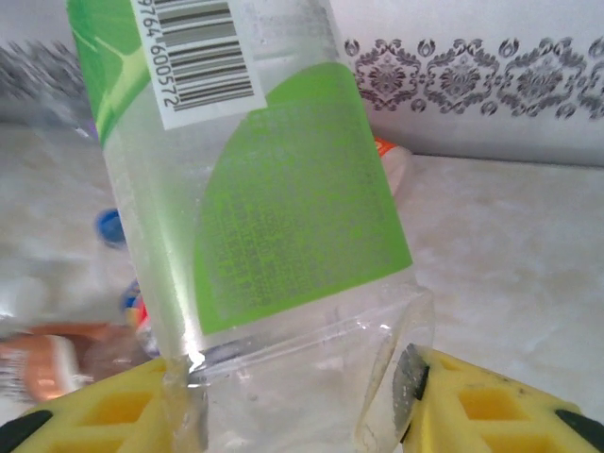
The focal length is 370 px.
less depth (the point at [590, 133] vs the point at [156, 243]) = point at [156, 243]
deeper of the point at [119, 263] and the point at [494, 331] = point at [119, 263]
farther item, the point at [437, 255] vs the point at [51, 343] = point at [437, 255]
